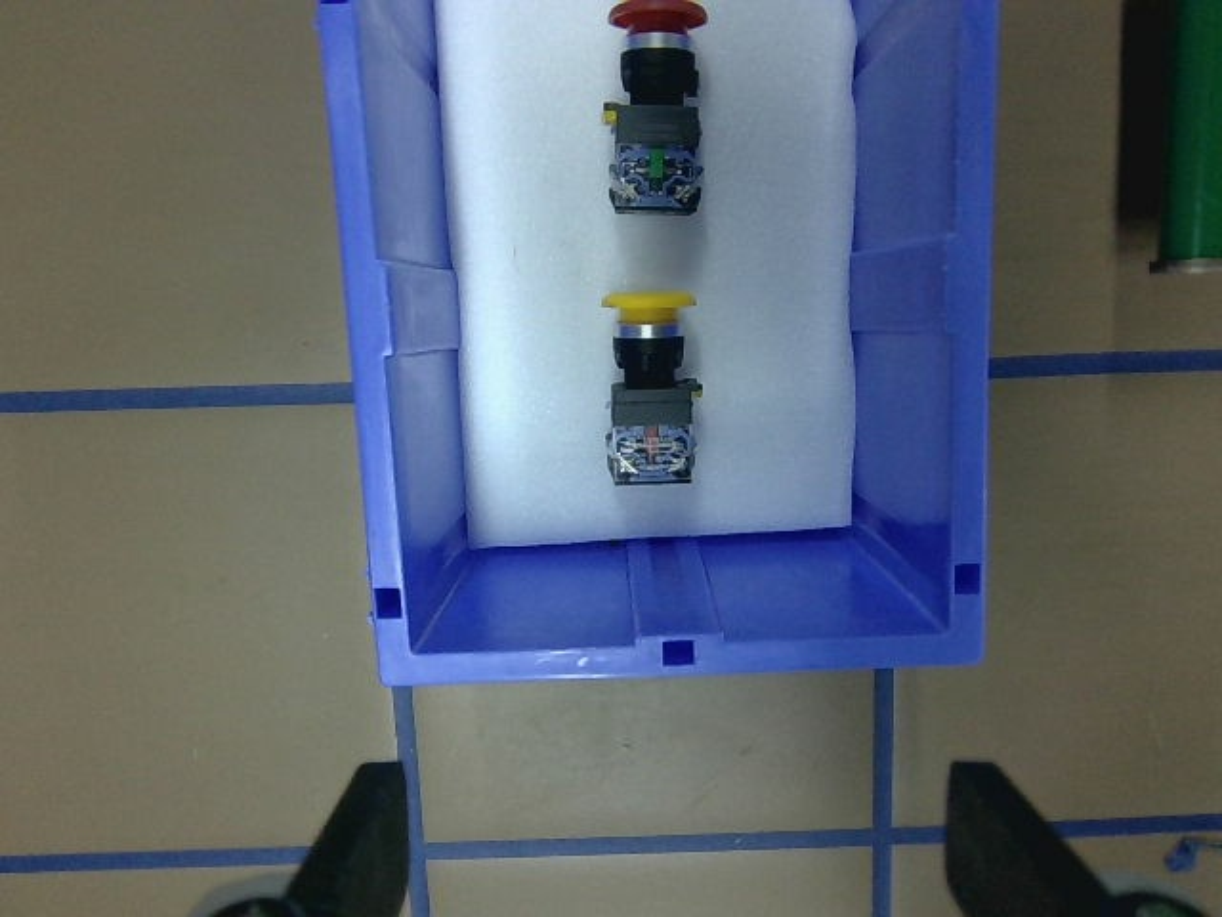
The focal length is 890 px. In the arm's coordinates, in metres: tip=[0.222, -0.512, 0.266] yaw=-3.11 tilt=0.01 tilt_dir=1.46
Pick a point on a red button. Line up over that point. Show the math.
Red button: pixel (653, 117)
Going straight down, the gripper lands at: (648, 525)
Gap right in the image ~ 0.004 m
Gap up in the image ~ 0.167 m
Image right, in the arm's axes = (cos(yaw), sin(yaw)) = (cos(-3.11), sin(-3.11)) = (-1.000, -0.032)
Image up, in the arm's axes = (-sin(yaw), cos(yaw)) = (0.032, -1.000)
Move = gap right * image right + gap up * image up = 0.004 * (-1.000, -0.032) + 0.167 * (0.032, -1.000) = (0.001, -0.167) m
Target = tip + move = (0.222, -0.512) + (0.001, -0.167) = (0.223, -0.679) m
Distance to move = sqrt(0.001**2 + (-0.167)**2) = 0.167 m
Already lined up (within 0.02 m)? 0.167 >= 0.02, so no
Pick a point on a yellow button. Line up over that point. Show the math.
Yellow button: pixel (650, 390)
Going straight down, the gripper lands at: (648, 525)
Gap right in the image ~ 0.001 m
Gap up in the image ~ 0.062 m
Image right, in the arm's axes = (cos(yaw), sin(yaw)) = (cos(-3.11), sin(-3.11)) = (-1.000, -0.032)
Image up, in the arm's axes = (-sin(yaw), cos(yaw)) = (0.032, -1.000)
Move = gap right * image right + gap up * image up = 0.001 * (-1.000, -0.032) + 0.062 * (0.032, -1.000) = (0.001, -0.062) m
Target = tip + move = (0.222, -0.512) + (0.001, -0.062) = (0.223, -0.574) m
Distance to move = sqrt(0.001**2 + (-0.062)**2) = 0.062 m
Already lined up (within 0.02 m)? 0.062 >= 0.02, so no
